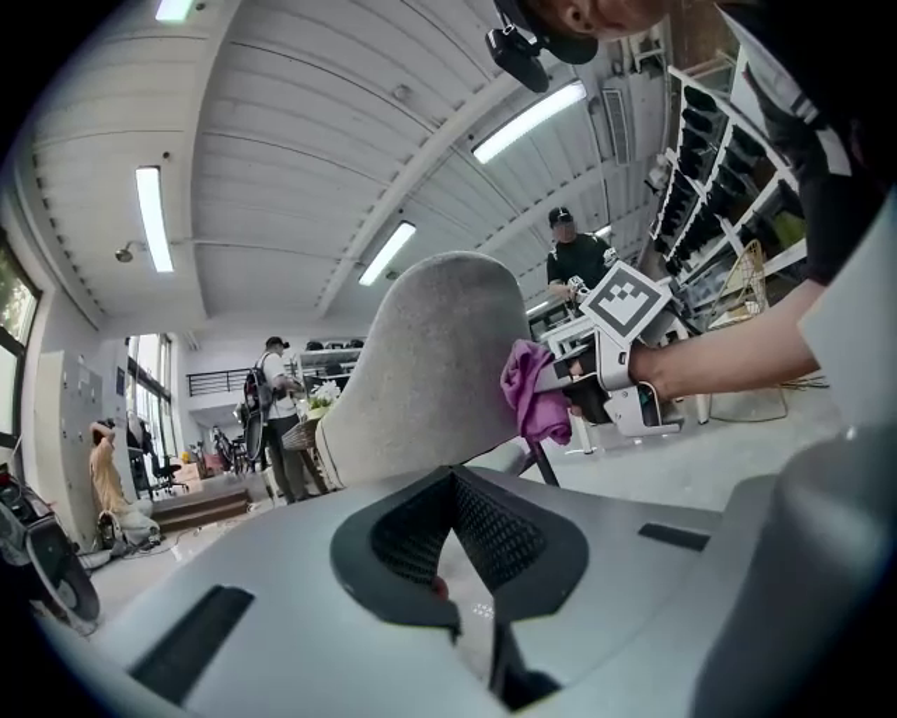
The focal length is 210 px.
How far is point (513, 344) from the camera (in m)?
0.290
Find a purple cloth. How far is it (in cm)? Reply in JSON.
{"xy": [543, 417], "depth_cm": 24.0}
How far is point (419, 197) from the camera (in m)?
2.204
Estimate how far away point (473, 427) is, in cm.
25.3
